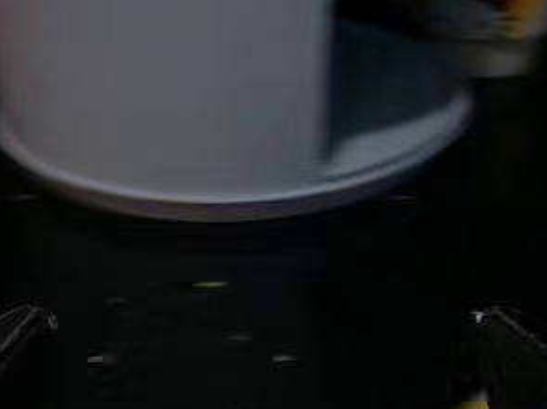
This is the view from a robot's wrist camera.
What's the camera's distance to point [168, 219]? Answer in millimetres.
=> 309
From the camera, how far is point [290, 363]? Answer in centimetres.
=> 23.9
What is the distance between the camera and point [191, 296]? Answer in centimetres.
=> 26.8
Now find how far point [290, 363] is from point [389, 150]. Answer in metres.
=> 0.122
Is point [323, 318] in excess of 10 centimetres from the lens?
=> yes
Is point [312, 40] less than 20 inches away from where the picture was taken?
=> yes
